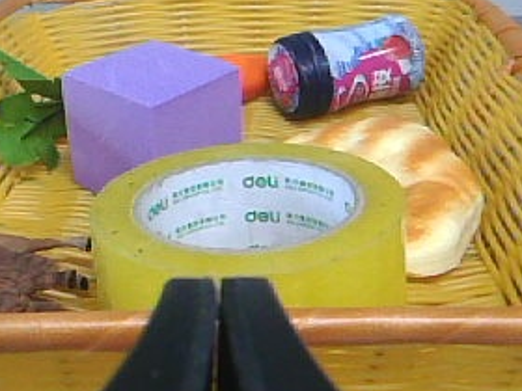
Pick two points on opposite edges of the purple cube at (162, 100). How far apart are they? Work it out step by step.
True span ≈ 8.5 cm
Edges: (69, 134), (239, 74)
Span in the image = √((239 − 69)² + (134 − 74)²) = 180 px
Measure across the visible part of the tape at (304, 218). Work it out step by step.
True span ≈ 10.2 cm
Edges: (92, 226), (401, 222)
Span in the image = √((401 − 92)² + (226 − 222)²) = 309 px
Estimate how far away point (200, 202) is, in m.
0.355
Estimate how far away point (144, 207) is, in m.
0.328
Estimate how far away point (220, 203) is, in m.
0.359
